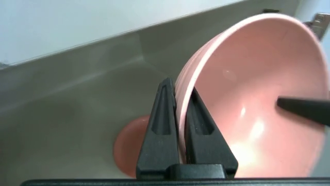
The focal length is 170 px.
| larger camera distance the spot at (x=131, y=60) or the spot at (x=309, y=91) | spot at (x=131, y=60) |
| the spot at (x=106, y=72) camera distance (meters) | 0.62 |
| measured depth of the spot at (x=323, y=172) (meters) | 0.27 |
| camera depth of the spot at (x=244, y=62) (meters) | 0.14 |
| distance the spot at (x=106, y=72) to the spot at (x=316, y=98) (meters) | 0.59 |
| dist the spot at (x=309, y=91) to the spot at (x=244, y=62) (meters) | 0.06 |
